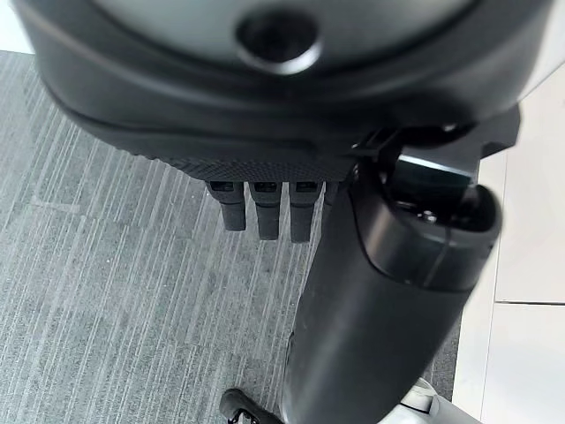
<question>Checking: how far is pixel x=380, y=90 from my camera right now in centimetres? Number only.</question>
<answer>4.8</answer>
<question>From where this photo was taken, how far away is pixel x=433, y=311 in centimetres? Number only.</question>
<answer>6.4</answer>
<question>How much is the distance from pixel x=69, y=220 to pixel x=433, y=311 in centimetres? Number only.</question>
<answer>76.6</answer>
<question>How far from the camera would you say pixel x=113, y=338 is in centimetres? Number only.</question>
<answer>60.5</answer>
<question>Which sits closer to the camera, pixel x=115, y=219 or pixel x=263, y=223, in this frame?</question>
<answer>pixel x=263, y=223</answer>
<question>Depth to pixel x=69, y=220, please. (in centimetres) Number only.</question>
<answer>60.5</answer>
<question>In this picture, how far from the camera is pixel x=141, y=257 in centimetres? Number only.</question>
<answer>61.2</answer>
